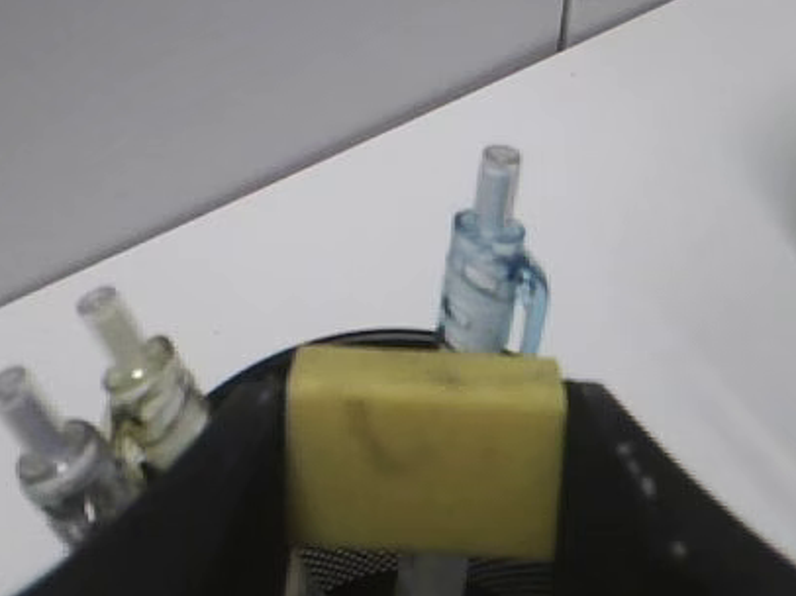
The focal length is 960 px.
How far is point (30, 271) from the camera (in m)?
0.29
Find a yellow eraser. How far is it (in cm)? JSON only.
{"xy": [418, 451], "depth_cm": 10.9}
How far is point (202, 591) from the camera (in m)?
0.08
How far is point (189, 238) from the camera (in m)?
0.30
